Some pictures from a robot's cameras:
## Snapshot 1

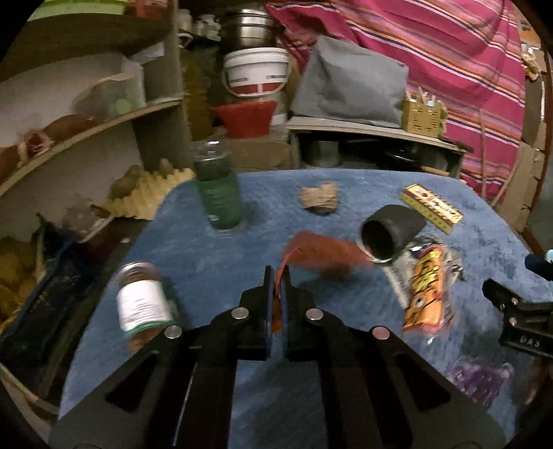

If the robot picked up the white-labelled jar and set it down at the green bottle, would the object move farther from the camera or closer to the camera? farther
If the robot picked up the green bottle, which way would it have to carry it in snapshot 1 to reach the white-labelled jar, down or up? down
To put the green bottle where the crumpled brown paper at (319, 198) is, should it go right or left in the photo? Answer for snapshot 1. right
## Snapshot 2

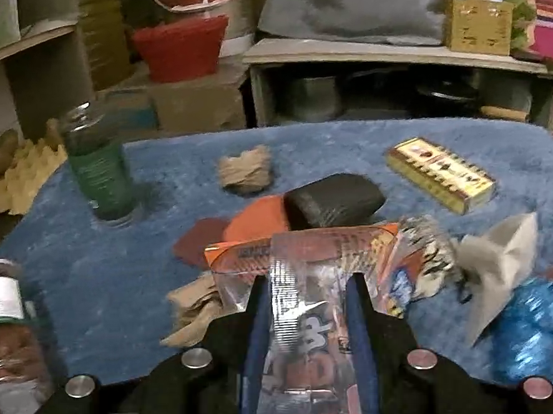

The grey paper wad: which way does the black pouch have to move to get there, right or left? right
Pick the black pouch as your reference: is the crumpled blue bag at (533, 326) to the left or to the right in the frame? right
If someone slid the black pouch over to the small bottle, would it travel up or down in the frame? down
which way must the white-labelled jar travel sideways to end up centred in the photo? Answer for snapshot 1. right
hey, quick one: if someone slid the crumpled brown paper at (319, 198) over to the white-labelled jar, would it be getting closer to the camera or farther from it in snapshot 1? closer
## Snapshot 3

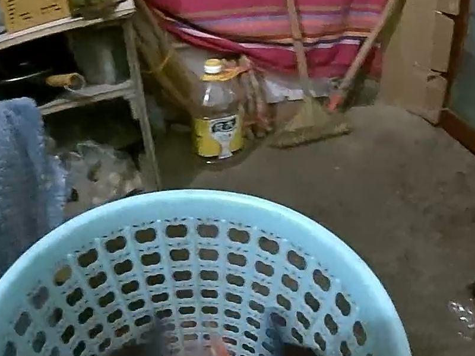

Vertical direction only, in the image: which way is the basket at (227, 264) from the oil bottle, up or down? down
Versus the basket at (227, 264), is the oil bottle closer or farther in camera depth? farther
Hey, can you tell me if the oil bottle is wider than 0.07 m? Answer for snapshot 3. yes
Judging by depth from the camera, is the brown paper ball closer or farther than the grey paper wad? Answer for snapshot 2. farther
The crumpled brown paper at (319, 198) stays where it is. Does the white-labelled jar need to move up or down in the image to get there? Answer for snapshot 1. up
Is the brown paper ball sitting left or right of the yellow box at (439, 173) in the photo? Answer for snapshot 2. left
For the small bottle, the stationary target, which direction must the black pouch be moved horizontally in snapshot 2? left
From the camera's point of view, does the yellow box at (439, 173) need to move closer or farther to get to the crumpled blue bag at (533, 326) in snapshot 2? closer
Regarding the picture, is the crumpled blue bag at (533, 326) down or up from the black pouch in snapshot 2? down
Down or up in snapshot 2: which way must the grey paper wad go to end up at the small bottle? down
